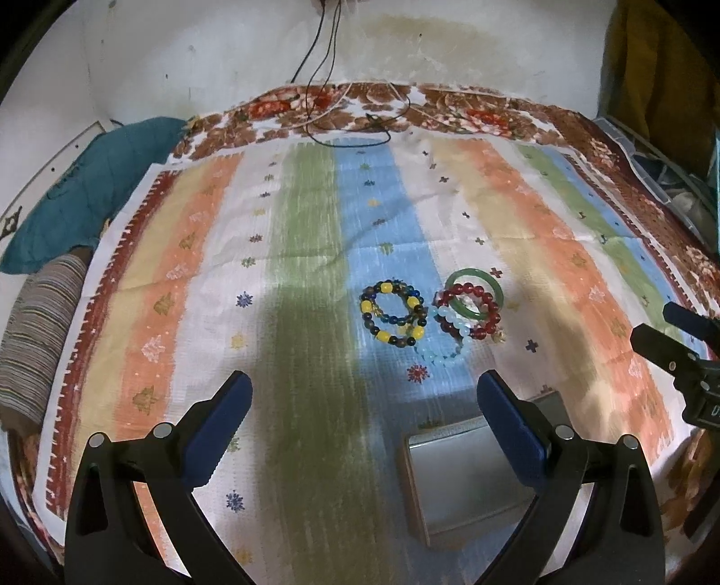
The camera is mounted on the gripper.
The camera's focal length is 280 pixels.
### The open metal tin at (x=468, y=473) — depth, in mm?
Depth: 203 mm.

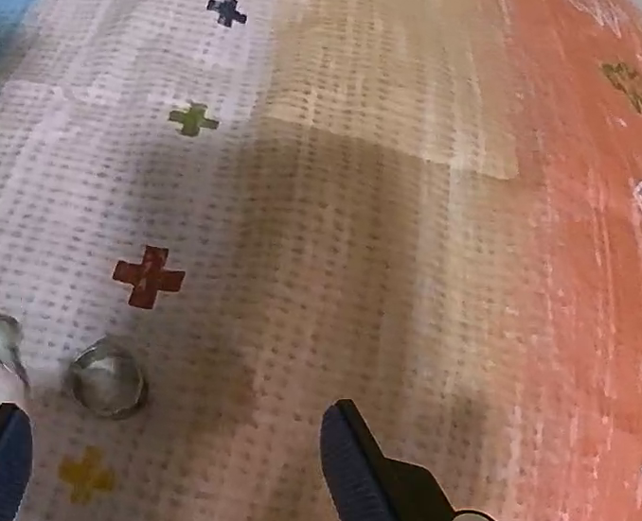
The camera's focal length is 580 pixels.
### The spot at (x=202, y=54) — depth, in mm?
Depth: 202 mm.

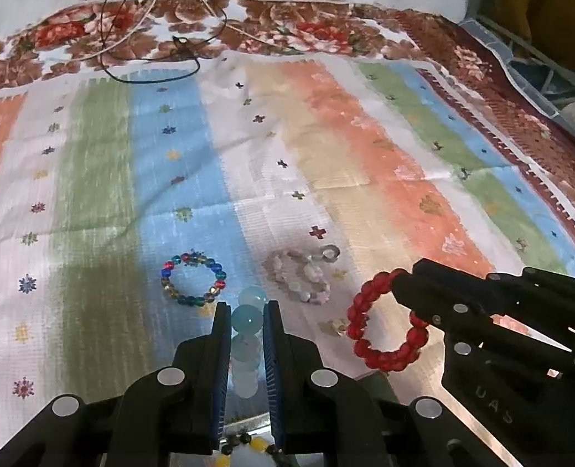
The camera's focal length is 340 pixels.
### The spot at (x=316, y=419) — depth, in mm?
Depth: 70 mm.

